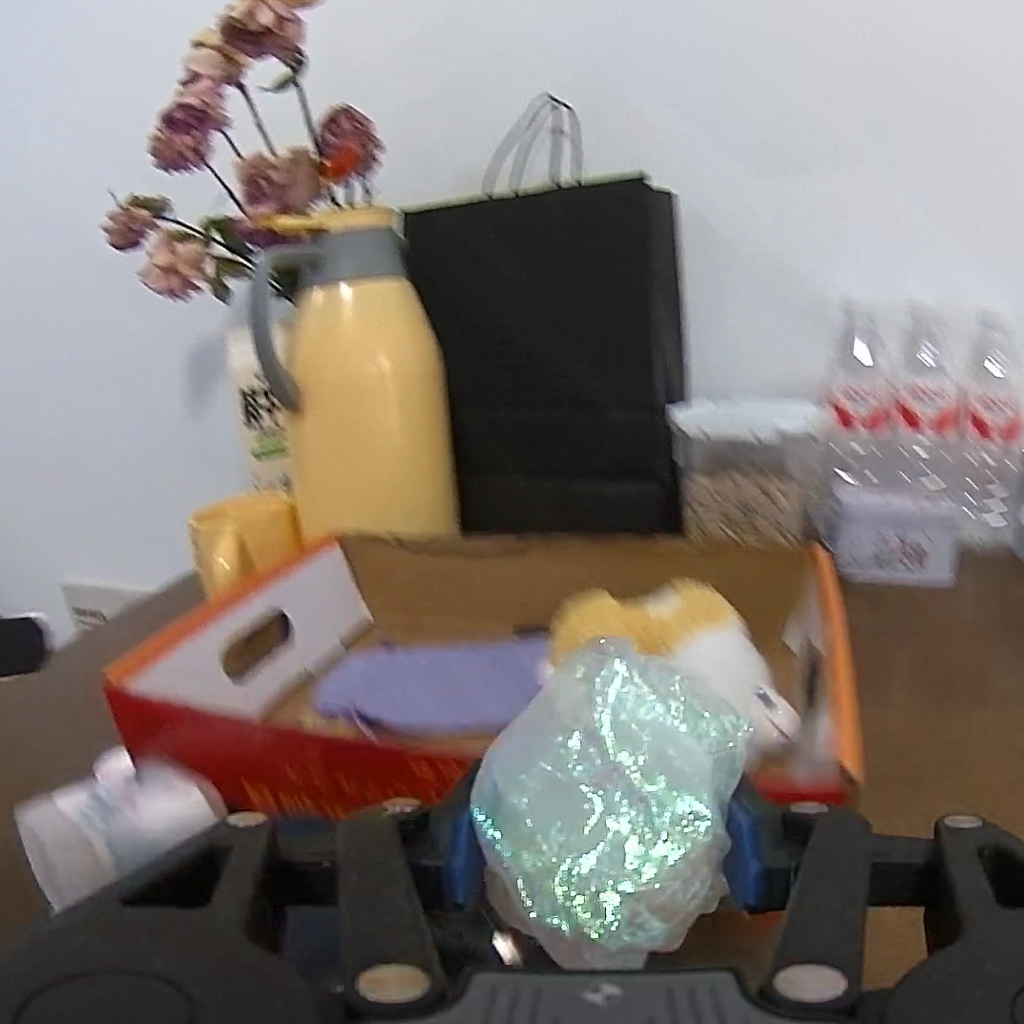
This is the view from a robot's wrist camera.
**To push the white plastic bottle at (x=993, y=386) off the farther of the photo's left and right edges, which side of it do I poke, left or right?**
right

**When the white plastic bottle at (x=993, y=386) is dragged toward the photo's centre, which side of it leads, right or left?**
left

